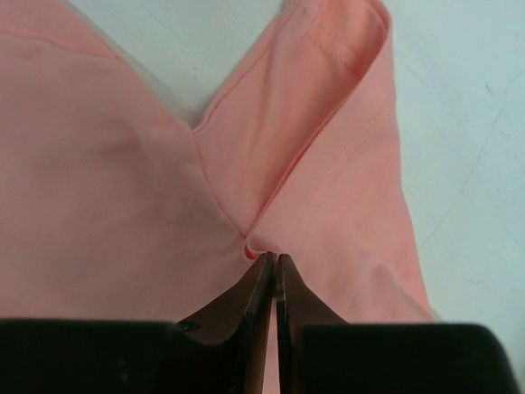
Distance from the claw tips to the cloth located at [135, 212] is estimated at 6 centimeters.
